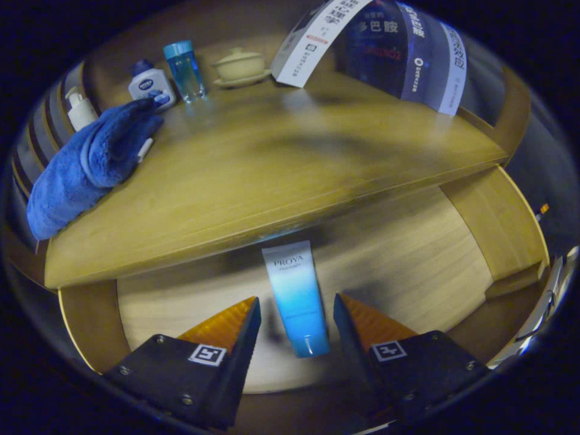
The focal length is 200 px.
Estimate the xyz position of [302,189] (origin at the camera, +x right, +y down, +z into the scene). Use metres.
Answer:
(0.006, -0.015, 0.092)

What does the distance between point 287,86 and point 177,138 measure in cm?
14.9

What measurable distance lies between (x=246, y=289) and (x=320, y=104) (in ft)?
0.684

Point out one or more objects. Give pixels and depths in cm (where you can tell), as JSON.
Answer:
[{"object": "white pump bottle", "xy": [79, 109]}, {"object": "cream lidded cup", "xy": [239, 66]}, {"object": "drawer", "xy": [486, 223]}, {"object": "clear blue bottle", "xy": [184, 72]}, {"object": "wooden countertop", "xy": [269, 176], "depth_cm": 10.0}, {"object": "white lotion bottle", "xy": [149, 83]}]

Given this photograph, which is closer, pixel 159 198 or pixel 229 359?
pixel 229 359

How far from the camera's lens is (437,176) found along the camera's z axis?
94mm

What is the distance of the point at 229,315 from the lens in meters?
0.108

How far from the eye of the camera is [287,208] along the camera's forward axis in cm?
8.7

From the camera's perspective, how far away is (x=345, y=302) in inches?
4.78

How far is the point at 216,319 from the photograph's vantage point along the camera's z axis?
10.1 centimetres

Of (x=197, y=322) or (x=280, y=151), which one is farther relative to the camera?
(x=197, y=322)

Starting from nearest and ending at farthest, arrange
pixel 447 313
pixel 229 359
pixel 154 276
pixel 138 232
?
1. pixel 229 359
2. pixel 138 232
3. pixel 447 313
4. pixel 154 276

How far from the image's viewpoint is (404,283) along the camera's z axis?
0.521 ft

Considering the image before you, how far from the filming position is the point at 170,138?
0.145 meters

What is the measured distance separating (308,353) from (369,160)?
0.545 ft

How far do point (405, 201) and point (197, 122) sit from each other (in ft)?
0.828

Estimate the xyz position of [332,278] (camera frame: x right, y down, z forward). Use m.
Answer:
(0.039, 0.064, 0.170)

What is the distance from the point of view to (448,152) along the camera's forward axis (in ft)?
0.343
